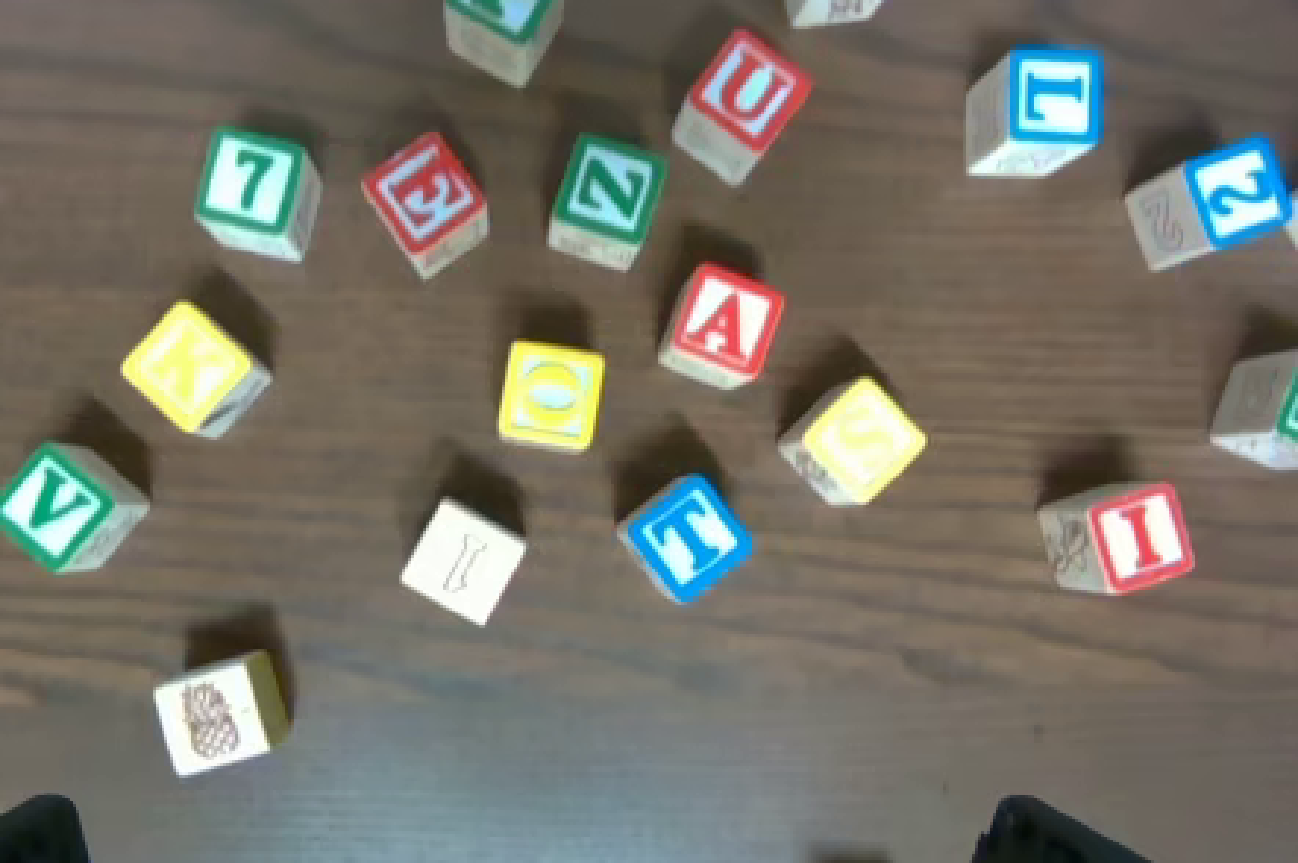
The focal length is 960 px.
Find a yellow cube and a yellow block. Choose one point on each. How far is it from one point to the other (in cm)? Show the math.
Yellow cube: pixel (553, 377), depth ≈ 29.9 cm
Yellow block: pixel (864, 441), depth ≈ 30.2 cm
Gap across the image ≈ 10.1 cm
Depth gap = 30.2 - 29.9 = 0.3 cm
Distance = √(gap across the image² + depth gap²) = √(10.1² + 0.3²) = 10.1 cm
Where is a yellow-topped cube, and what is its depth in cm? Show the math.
Pixel: (195, 371)
Edges: (161, 411), (231, 335)
Size in the image = √((231 - 161)² + (411 - 335)²) = 103 px
Actual size ≈ 3.2 cm
Depth = focal length × actual size / size in the image = 960 × 3.2 / 103 = 29.8 cm
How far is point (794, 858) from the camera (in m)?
0.332
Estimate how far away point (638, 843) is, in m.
0.331
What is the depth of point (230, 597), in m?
0.327
